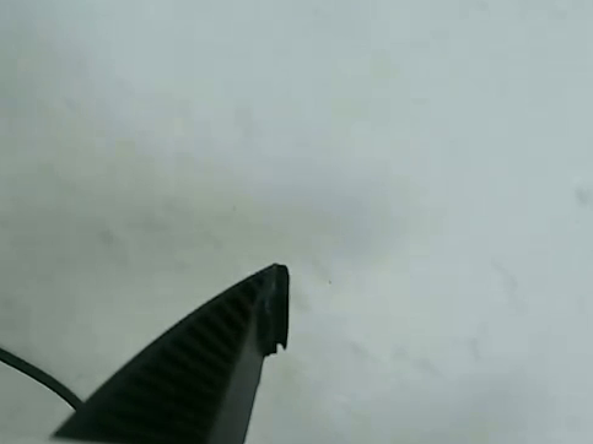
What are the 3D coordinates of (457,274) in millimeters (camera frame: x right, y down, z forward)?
(60, 20, 205)

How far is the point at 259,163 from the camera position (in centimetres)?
20.5

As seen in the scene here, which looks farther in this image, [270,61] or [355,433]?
[355,433]

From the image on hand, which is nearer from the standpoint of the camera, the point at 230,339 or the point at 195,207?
the point at 230,339

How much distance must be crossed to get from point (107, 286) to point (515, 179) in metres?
0.16

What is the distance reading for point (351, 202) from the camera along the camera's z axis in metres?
0.20

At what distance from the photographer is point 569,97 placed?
0.600ft

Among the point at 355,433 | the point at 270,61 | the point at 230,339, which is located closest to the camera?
the point at 230,339

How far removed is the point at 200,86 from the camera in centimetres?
20.0

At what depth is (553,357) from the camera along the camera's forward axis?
0.21m

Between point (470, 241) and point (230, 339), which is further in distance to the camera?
point (470, 241)

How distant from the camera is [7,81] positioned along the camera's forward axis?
0.691 feet

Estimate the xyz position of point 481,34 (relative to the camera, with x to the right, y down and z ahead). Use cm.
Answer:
(6.2, -6.2, 18.1)

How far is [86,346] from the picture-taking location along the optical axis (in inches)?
9.33

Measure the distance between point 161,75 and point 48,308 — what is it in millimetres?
108

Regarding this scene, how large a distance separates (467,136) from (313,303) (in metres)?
0.09

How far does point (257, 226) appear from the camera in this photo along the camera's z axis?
0.21m

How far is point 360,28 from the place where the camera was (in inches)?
7.35

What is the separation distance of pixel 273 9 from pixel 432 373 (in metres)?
0.15

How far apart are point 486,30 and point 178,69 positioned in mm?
107

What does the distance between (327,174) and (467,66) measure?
0.06 metres

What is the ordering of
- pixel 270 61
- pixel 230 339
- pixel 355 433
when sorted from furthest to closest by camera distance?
pixel 355 433 > pixel 270 61 > pixel 230 339

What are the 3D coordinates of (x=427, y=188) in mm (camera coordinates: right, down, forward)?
(48, -12, 198)
